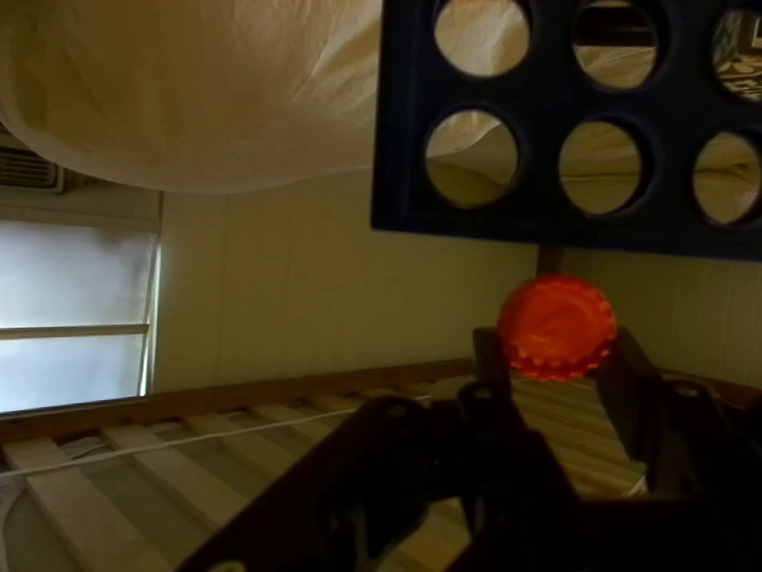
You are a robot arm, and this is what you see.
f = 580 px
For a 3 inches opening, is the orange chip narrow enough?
Yes.
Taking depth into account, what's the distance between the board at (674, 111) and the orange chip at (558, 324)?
2.4 inches.
